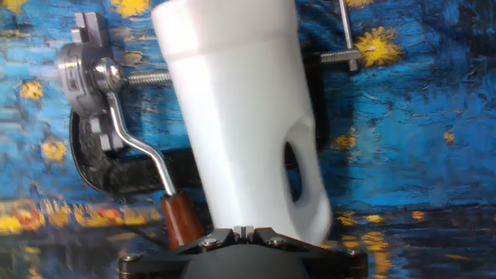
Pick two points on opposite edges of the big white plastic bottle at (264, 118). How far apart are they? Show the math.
Real size ≈ 10.3 cm
Opposite edges: (189, 132), (311, 110)
Size in the image = √((311 - 189)² + (132 - 110)²) = 124 px
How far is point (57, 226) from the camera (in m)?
0.390
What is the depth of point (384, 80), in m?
0.388
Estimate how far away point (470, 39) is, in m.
0.387
